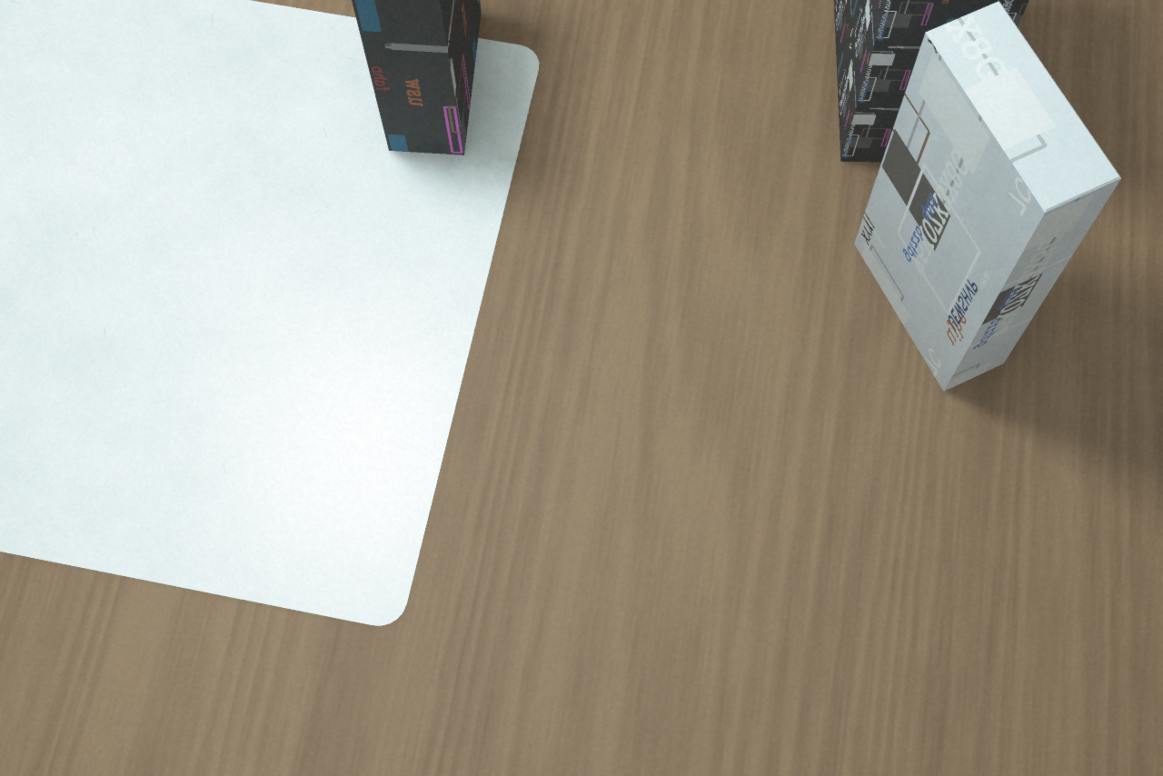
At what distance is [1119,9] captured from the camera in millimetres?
849

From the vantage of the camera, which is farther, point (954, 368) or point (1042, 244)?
point (954, 368)

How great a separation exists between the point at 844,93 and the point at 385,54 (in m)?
0.24

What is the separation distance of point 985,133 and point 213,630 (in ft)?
1.35

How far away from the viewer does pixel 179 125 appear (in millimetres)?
827

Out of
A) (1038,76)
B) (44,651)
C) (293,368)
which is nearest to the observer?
(1038,76)

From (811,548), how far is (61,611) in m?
0.36

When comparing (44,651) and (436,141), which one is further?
(436,141)

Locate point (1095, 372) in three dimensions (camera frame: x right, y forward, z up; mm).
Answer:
(256, 770, 8)

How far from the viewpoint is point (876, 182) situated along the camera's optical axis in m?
0.73

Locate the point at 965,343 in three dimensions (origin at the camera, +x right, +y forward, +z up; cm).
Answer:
(17.8, 71.6, 2.0)

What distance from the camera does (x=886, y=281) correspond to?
777 mm

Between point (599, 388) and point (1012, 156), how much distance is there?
0.25m

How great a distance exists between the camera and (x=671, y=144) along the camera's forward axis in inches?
32.30

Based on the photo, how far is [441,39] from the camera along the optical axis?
0.72 m

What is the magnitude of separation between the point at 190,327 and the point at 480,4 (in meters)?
0.24

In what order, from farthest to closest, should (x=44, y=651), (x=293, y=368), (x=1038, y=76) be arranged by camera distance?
(x=293, y=368), (x=44, y=651), (x=1038, y=76)

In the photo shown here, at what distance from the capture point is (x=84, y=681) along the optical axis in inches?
28.30

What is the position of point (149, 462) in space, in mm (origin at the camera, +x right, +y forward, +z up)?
(-211, 757, -37)

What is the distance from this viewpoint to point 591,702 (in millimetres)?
713

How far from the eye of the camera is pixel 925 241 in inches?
27.96

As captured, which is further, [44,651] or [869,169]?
[869,169]

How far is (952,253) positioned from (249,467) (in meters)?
0.35
